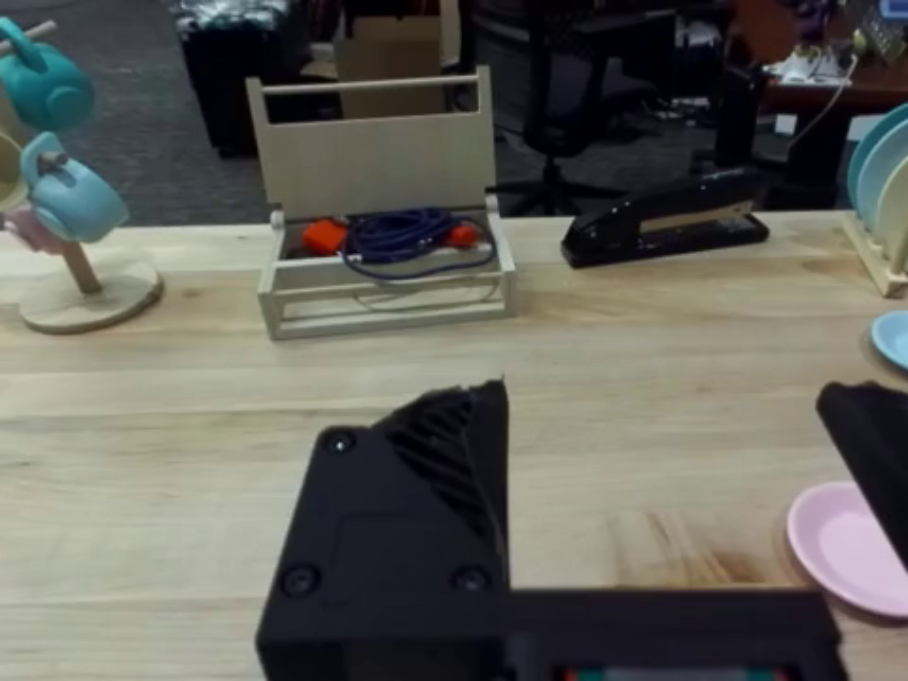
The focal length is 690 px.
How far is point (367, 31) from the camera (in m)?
2.22
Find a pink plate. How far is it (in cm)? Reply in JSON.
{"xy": [837, 536], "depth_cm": 35.0}
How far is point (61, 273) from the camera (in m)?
0.57
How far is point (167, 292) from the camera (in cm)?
55.7
